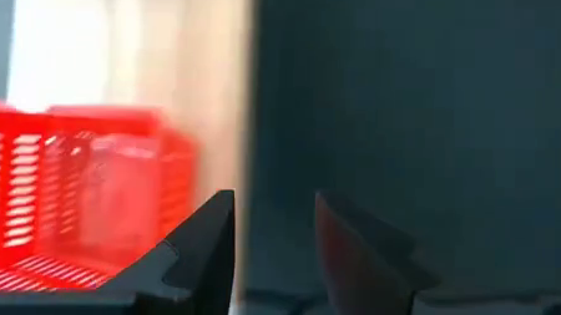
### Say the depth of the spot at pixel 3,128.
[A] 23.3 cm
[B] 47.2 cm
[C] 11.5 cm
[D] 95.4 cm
[A]

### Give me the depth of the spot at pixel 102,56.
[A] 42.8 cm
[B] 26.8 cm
[B]

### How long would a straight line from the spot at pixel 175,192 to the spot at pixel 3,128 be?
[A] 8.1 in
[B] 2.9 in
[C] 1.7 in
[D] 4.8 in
[D]

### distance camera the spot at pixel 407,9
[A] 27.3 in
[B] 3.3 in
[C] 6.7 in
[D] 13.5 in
[D]

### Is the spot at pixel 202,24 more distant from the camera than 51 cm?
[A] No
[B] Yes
[A]

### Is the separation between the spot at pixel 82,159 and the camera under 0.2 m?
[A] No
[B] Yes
[A]

